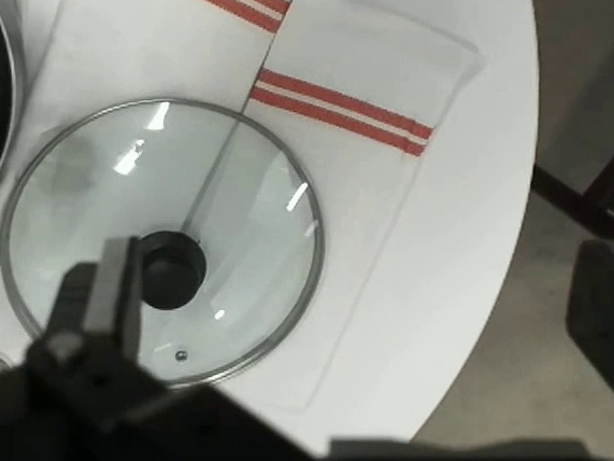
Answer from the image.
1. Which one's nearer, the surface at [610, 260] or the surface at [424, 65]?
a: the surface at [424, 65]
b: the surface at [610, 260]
b
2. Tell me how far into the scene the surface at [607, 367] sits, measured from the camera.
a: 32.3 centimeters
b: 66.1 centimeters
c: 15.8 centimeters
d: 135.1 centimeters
c
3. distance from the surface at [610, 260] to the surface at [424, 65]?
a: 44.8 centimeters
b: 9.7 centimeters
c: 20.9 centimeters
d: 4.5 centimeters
a
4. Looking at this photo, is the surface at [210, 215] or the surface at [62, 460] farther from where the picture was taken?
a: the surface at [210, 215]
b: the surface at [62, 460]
a
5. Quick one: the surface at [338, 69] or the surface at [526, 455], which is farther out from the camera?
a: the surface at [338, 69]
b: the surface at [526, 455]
a
